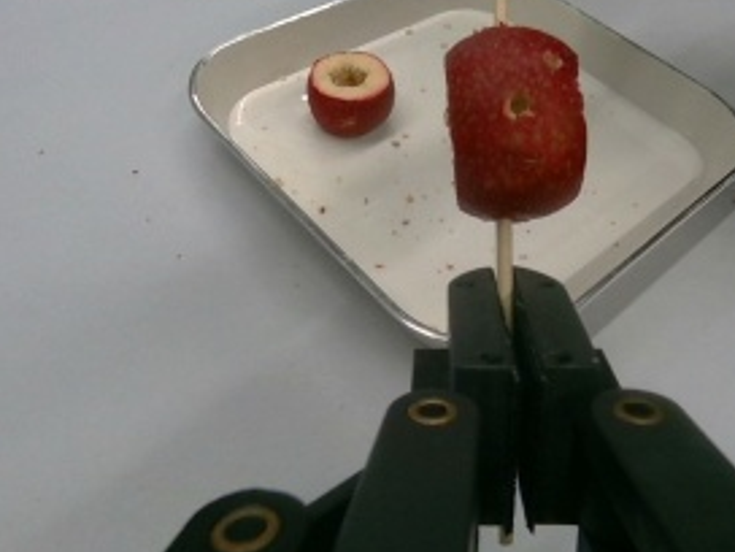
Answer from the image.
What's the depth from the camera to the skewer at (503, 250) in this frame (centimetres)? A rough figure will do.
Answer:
9 centimetres.
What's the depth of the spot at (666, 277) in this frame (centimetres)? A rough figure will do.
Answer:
17 centimetres.
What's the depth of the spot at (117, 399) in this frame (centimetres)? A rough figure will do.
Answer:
15 centimetres.
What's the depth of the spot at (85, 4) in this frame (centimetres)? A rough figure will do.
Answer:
26 centimetres.
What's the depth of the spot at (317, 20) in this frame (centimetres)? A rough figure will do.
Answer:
22 centimetres.
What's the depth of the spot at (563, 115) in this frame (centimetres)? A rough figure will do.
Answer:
8 centimetres.
